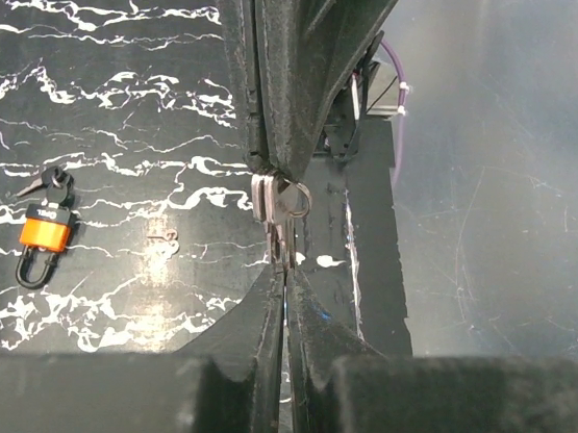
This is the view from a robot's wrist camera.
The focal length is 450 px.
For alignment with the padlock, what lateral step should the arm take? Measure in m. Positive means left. 0.243
